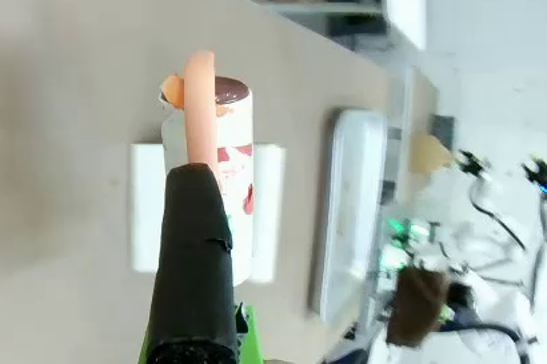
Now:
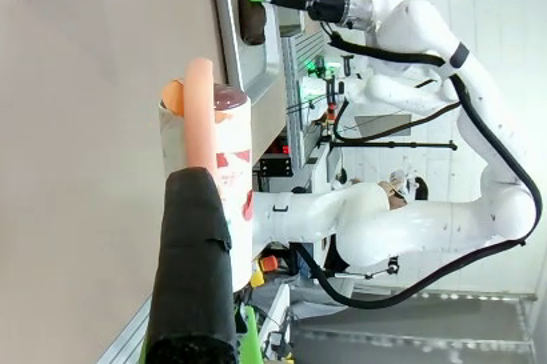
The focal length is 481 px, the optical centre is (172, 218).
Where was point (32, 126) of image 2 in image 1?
out of view
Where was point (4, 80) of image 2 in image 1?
[100, 352]
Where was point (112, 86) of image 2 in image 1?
hidden
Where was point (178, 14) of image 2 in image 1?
[279, 245]
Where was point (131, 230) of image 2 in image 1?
out of view
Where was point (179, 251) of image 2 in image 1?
on the gripper
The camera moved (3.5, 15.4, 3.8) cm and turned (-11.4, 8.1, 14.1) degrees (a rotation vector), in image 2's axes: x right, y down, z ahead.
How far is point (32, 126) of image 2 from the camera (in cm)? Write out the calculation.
In image 1: out of view, so can't triangulate
Estimated depth ≈ 36.9 cm
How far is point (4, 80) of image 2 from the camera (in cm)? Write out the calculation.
In image 1: (100, 352)
Lens distortion: too large to triangulate
Estimated depth ≈ 33.8 cm
